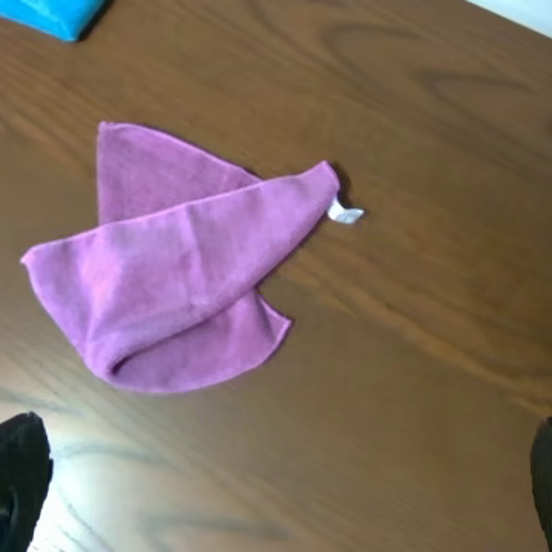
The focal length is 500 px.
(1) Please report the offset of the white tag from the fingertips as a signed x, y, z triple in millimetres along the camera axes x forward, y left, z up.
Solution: (351, -54, 87)
